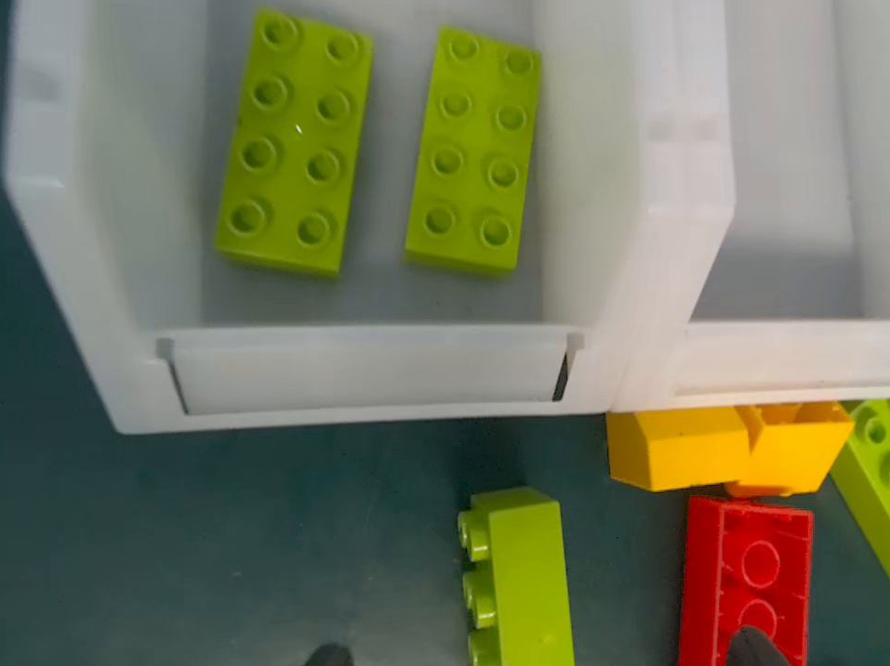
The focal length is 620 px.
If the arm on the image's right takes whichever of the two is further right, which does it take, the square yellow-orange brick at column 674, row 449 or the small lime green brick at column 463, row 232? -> the square yellow-orange brick
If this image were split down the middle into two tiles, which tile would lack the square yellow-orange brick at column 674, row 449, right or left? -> left
